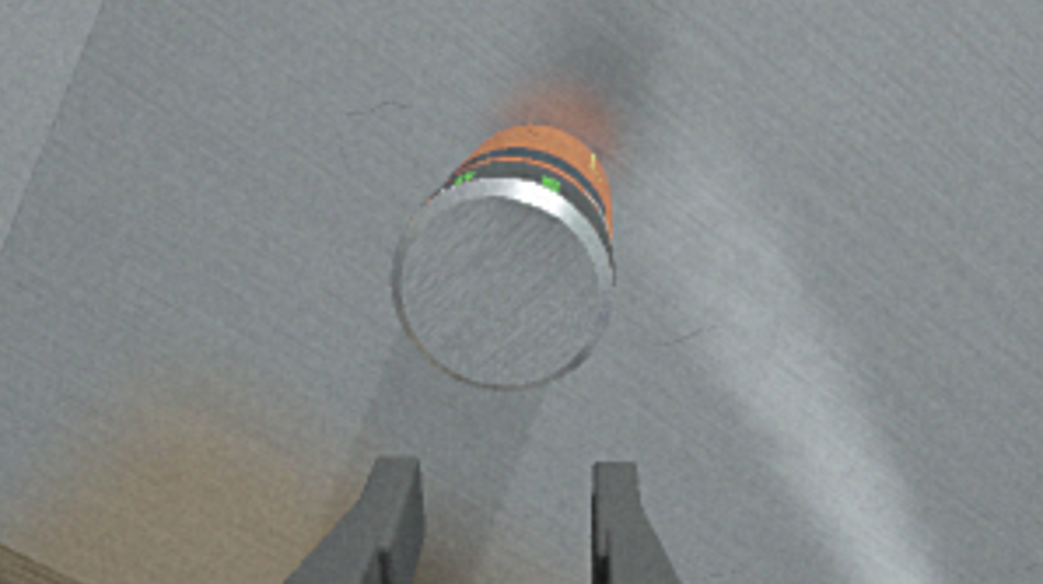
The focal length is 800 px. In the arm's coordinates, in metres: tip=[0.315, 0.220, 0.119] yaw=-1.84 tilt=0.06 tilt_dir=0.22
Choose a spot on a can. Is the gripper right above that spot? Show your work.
Can: at (509, 264)
Going straight down, the gripper lands at: (554, 272)
Offset right in the image ≈ -0.013 m
Offset up in the image ≈ 0.002 m
Image right, in the arm's axes = (cos(yaw), sin(yaw)) = (cos(-1.84), sin(-1.84)) = (-0.266, -0.964)
Image up, in the arm's axes = (-sin(yaw), cos(yaw)) = (0.964, -0.266)
Move = offset right × image right + offset up × image up = -0.013 × (-0.266, -0.964) + 0.002 × (0.964, -0.266) = (0.005, 0.012) m
Target = tip + move = (0.315, 0.220) + (0.005, 0.012) = (0.320, 0.232) m
Length of the move = √(0.005² + 0.012²) = 0.013 m
Lined up (within 0.02 m)? 0.013 < 0.02, so yes
